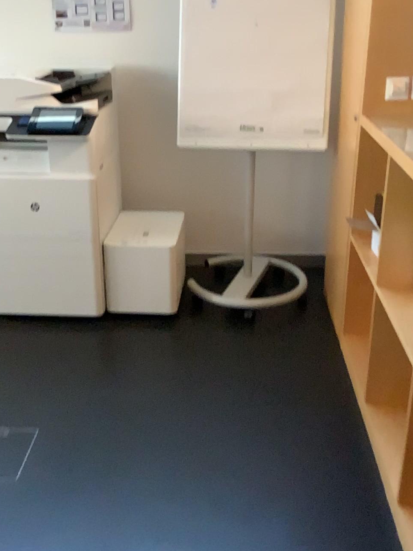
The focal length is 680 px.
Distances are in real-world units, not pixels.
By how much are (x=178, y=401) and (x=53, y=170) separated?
3.82 feet

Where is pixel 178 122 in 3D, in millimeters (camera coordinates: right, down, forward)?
(-132, -735, 3230)

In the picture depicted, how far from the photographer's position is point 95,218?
323 cm

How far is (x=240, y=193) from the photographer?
12.6 ft

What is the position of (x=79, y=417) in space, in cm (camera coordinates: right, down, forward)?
(-50, 55, 267)

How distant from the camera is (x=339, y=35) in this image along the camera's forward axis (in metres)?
3.08

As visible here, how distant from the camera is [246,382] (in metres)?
2.93

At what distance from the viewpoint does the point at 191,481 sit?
234 cm

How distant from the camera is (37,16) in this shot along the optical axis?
349cm

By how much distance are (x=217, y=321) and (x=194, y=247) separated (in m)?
0.68

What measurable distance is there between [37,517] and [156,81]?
2336mm

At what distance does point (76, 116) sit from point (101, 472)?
1556 mm

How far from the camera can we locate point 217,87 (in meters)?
3.19

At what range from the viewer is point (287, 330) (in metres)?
3.40

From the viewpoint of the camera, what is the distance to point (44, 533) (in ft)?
6.94

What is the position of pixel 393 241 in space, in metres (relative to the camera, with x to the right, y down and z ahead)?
(0.62, -0.11, 2.27)

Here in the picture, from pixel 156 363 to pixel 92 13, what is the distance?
1853mm

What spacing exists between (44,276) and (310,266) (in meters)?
1.56

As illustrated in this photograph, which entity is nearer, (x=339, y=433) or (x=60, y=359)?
(x=339, y=433)

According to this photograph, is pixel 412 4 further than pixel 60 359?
No
